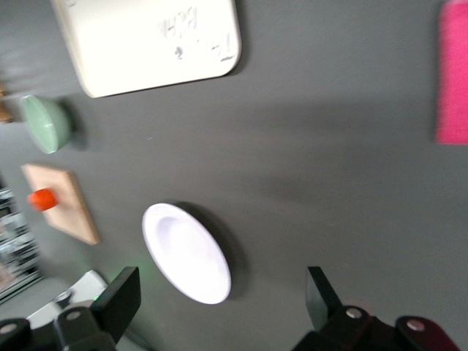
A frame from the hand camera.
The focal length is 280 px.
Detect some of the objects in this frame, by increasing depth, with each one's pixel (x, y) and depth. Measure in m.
1. pink towel: [453, 102], 0.229 m
2. white tray: [115, 47], 0.461 m
3. white oval plate: [186, 253], 0.574 m
4. green bowl: [49, 125], 0.688 m
5. wooden cutting board: [72, 216], 0.885 m

